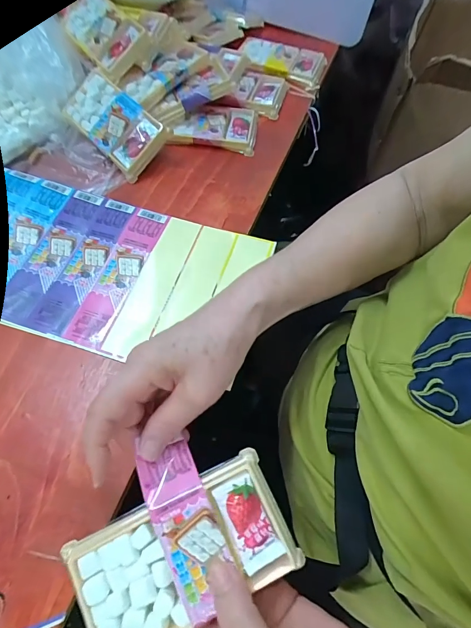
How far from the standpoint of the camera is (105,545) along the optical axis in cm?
22.1

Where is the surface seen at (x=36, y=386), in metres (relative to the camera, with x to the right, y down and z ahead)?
(-0.178, 0.065, 0.314)

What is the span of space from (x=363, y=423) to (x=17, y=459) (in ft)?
0.900

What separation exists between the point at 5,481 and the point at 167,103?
1.468ft

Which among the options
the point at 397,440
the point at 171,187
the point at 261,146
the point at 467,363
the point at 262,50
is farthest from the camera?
the point at 262,50

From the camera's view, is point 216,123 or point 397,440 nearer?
point 397,440

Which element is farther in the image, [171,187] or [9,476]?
[171,187]

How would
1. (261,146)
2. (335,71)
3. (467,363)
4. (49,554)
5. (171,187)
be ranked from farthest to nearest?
(335,71) > (261,146) > (171,187) > (49,554) > (467,363)

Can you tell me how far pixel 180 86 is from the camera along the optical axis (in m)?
0.461

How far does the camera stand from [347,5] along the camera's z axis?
1.905 feet

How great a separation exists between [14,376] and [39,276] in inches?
4.16

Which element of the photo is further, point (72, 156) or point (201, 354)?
point (72, 156)

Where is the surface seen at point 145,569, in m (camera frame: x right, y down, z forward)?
(-0.057, 0.159, 0.219)

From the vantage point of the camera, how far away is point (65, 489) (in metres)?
0.275

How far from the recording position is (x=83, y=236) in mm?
386

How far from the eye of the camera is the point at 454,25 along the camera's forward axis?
79.4cm

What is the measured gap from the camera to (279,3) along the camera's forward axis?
595 mm

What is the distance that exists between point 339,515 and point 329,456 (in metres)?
0.046

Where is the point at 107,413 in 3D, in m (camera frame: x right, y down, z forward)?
(-0.079, 0.062, 0.218)

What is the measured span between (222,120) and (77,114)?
18.1 centimetres

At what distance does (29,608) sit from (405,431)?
11.11 inches

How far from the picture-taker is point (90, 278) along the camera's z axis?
362 mm

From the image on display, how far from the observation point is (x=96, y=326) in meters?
0.338
